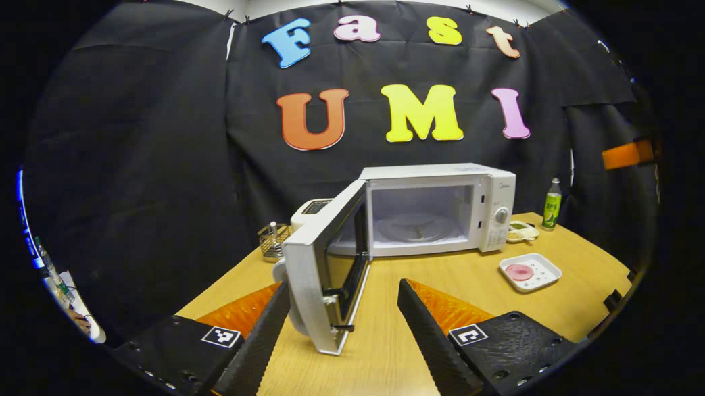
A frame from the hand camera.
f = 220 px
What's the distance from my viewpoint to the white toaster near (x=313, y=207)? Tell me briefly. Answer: Roughly 57.1 centimeters from the viewpoint.
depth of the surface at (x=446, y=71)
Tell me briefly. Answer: About 73.6 centimeters.
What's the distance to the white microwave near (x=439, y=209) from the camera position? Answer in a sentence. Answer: It's 66.5 centimeters away.
